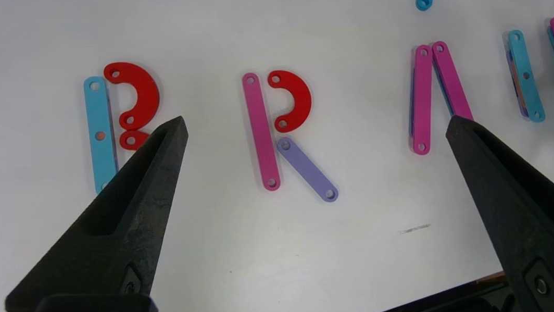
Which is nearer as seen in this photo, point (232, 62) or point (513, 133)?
point (232, 62)

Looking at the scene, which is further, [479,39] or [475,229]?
[479,39]

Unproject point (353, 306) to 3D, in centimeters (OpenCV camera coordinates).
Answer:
(8.2, 15.9, 35.9)

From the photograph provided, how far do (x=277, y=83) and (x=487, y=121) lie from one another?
0.262 meters

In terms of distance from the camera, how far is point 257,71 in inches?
14.60

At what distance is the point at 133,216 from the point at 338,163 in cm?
30.4

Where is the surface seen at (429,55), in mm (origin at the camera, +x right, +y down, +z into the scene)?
(181, -119, 383)

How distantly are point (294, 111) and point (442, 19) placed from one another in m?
0.227

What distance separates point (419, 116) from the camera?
1.224 feet

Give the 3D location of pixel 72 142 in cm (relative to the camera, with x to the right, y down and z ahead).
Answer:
(-20.5, -1.3, 34.5)

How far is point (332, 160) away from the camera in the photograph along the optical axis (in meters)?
0.370

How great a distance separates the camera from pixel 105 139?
13.28 inches

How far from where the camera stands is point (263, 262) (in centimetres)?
35.3

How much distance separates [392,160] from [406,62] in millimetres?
120

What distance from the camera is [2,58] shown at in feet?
1.137

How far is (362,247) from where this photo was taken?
1.196 ft

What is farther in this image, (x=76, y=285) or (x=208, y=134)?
(x=208, y=134)

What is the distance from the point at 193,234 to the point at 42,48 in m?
0.247

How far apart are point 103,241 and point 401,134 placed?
35.7 centimetres

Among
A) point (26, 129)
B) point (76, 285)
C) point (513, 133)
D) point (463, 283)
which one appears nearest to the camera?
point (76, 285)

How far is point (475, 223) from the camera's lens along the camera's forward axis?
380mm

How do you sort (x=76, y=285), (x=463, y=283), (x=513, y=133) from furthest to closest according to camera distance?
(x=513, y=133), (x=463, y=283), (x=76, y=285)

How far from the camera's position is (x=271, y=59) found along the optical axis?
1.226 feet
